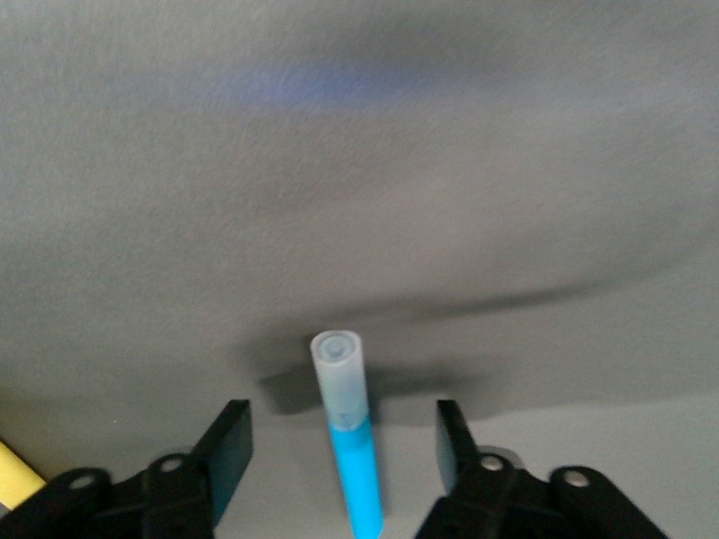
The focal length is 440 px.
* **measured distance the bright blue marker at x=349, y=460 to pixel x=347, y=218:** 9 centimetres.
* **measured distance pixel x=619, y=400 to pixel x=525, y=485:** 6 centimetres.
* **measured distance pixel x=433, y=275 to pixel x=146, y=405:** 12 centimetres.
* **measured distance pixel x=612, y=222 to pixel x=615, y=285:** 2 centimetres.
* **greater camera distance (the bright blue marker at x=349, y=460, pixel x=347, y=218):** The bright blue marker at x=349, y=460.
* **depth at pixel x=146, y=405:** 16 centimetres.
